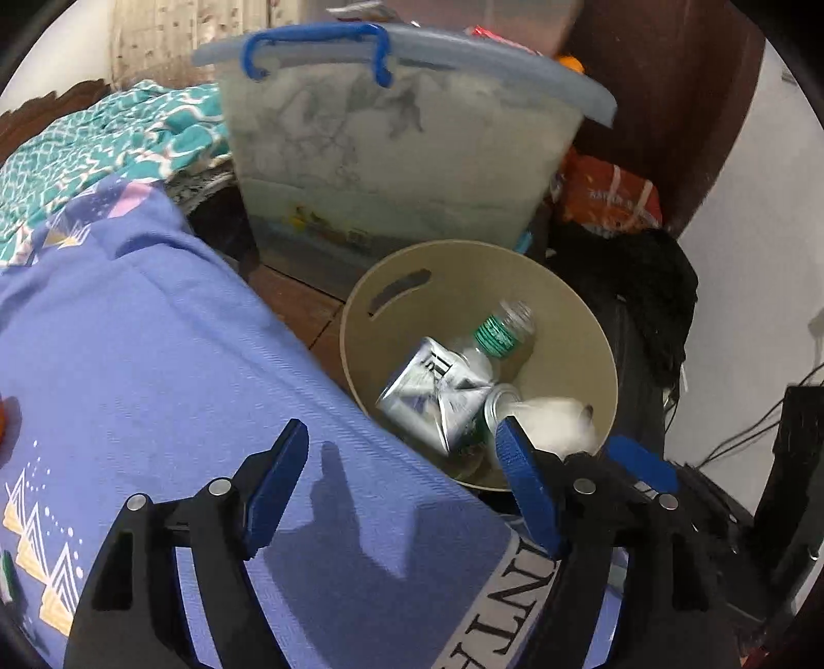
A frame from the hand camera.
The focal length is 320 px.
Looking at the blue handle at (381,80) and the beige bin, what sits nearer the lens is the blue handle.
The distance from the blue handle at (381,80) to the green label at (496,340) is 9 inches.
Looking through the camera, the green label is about 11 inches away.
